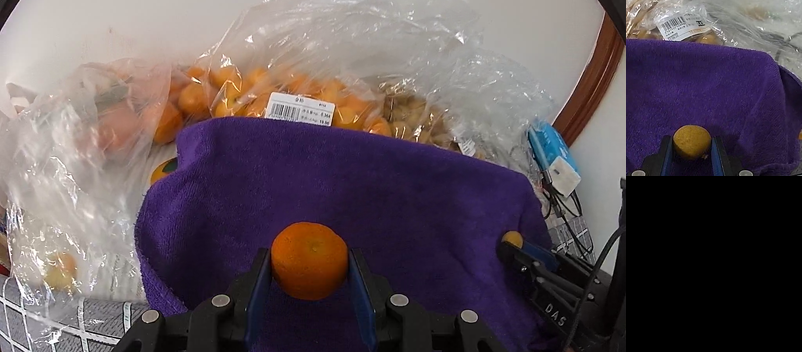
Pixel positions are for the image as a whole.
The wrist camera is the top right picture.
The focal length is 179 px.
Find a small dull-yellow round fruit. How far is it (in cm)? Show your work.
Location: (692, 141)
Edge pixels: (673, 142), (711, 142)
Span in the image = 711 - 673 = 38 px
True span ≈ 2.4 cm
Distance from the camera = focal length × true span / span in the image = 179 × 2.4 / 38 = 11.3 cm
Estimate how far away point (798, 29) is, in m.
0.188
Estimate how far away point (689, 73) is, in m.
0.152
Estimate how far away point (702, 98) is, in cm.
14.7
